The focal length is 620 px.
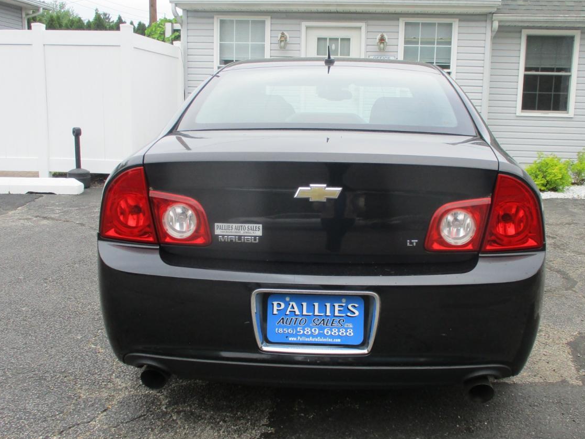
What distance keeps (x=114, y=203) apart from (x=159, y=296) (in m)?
0.39

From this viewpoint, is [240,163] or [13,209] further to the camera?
[13,209]

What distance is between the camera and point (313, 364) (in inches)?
83.6

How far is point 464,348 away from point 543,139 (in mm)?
10157

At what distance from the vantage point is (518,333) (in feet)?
6.98

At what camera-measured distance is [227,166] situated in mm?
2142

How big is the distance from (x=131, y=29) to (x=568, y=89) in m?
7.68

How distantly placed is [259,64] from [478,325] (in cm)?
190

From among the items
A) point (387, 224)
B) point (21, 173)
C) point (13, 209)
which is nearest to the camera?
point (387, 224)

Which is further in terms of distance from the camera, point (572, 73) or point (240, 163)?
point (572, 73)

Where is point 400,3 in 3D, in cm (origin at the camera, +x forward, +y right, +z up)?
(1056, 187, 374)

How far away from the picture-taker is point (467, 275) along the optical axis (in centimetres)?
209

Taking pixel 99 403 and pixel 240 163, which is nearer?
pixel 240 163

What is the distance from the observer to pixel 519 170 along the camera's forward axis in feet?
7.14

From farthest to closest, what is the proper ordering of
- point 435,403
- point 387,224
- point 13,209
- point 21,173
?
point 21,173
point 13,209
point 435,403
point 387,224

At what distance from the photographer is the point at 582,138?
11.1 m

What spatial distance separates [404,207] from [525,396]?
4.17ft

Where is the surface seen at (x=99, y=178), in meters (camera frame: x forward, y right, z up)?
(9.16, -2.82, 0.60)

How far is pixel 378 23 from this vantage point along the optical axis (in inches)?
430

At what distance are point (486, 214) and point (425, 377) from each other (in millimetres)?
608

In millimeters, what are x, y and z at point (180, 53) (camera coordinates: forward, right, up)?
(11059, -1985, 2961)

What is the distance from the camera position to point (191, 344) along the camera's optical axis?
2.19 m

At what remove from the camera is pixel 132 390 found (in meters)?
2.84
